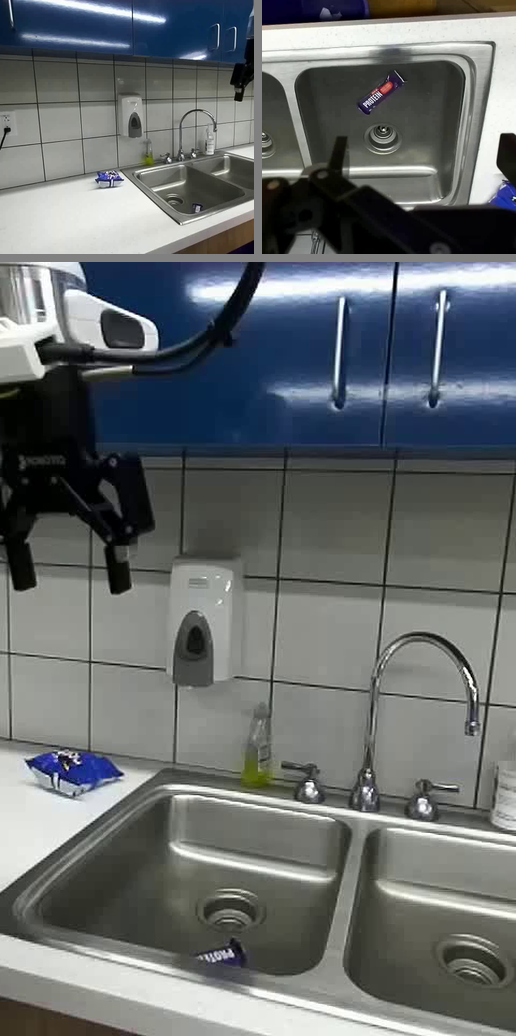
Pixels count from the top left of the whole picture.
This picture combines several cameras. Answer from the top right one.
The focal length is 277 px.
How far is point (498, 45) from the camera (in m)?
0.522
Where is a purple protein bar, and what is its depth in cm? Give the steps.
Pixel: (380, 93)
Opposite edges: (361, 111), (400, 75)
Span in pixels = √((400 − 361)² + (111 − 75)²) = 53 px
Actual span ≈ 14.2 cm
Depth = focal length × actual span ÷ span in pixels = 277 × 14.2 ÷ 53 = 74.2 cm
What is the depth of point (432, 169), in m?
0.848
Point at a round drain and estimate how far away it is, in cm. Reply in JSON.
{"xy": [383, 137], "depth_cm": 82.6}
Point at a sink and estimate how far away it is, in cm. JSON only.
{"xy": [477, 93], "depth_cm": 57.5}
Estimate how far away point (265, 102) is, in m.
0.756
